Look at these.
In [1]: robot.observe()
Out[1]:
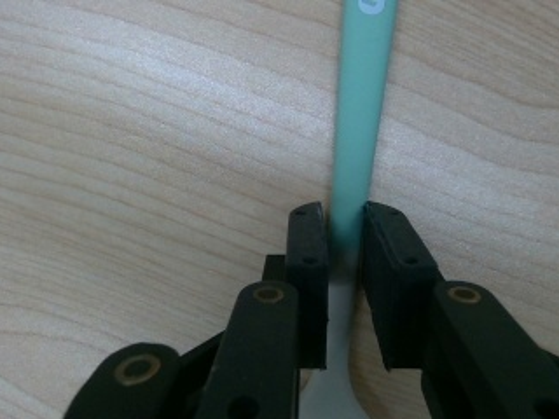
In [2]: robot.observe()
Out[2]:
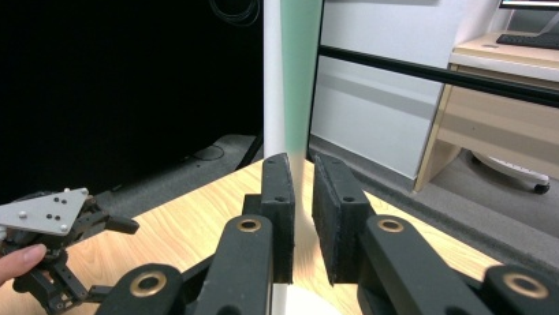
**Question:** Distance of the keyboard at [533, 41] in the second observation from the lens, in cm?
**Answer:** 117.5 cm

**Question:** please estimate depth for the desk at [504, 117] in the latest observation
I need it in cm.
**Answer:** 117.1 cm

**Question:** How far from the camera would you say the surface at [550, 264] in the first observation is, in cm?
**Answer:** 10.7 cm

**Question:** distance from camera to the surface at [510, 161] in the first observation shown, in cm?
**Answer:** 10.6 cm

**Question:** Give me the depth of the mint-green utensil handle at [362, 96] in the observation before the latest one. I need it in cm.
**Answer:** 8.5 cm

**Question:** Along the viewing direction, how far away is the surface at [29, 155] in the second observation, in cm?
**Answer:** 115.2 cm

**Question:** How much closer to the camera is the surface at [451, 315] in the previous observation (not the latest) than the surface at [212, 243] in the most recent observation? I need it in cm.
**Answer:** 42.9 cm

